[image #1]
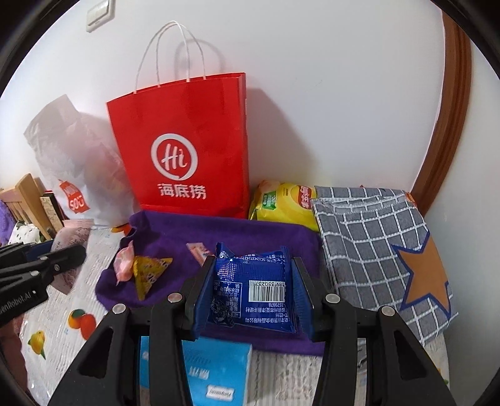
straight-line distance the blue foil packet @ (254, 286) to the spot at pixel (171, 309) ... 4.8 centimetres
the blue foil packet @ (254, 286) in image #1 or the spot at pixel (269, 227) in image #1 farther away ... the spot at pixel (269, 227) in image #1
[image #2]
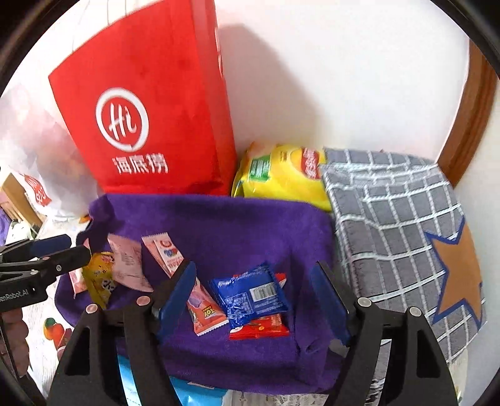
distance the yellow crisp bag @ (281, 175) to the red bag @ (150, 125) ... 17.4 centimetres
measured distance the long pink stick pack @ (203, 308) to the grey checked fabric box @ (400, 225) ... 26.0 centimetres
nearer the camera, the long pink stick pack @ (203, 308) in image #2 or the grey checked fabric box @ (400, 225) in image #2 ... the long pink stick pack
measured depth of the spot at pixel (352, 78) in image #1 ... 26.2 centimetres
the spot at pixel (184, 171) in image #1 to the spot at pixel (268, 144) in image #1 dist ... 17.8 centimetres
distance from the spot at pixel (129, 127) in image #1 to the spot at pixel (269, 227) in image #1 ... 29.7 centimetres
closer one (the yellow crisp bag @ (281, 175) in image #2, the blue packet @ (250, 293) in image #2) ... the blue packet
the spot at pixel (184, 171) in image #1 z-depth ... 29.4 centimetres
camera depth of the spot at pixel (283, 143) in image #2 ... 30.5 centimetres
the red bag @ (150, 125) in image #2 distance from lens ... 16.8 centimetres
